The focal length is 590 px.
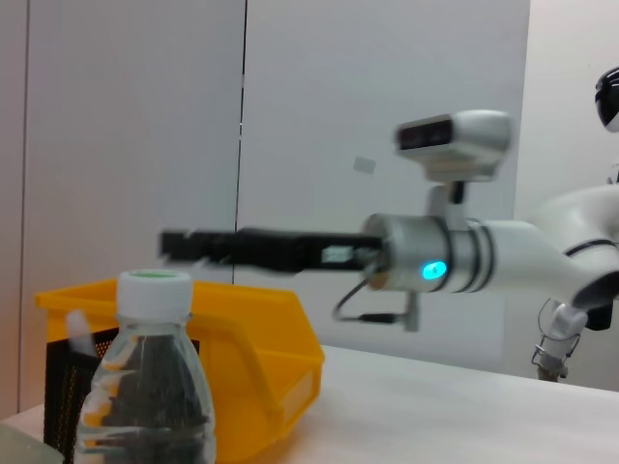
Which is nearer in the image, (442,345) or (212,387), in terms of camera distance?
(212,387)

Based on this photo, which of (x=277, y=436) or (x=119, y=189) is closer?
(x=277, y=436)

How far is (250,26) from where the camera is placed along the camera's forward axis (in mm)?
912

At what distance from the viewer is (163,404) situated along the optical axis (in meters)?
0.250

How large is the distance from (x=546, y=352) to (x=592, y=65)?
1258 millimetres

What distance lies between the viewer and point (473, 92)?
2.663 ft

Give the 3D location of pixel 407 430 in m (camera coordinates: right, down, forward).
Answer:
(0.101, 0.190, 0.573)

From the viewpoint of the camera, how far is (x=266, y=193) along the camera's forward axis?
91.7 cm

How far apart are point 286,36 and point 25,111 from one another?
45.9 centimetres

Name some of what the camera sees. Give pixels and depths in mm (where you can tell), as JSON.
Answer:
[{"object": "trash can", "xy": [257, 357]}, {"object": "pen holder", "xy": [63, 396], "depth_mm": 389}]

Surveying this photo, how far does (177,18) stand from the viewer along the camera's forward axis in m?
0.755

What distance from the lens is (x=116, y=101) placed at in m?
0.656

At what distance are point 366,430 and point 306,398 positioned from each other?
7.9 cm

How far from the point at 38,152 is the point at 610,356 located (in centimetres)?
258.4

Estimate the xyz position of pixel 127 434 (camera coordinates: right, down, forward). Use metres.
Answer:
(-0.072, 0.082, 0.243)

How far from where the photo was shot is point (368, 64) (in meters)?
0.856

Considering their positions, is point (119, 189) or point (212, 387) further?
point (119, 189)

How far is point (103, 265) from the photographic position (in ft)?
2.142
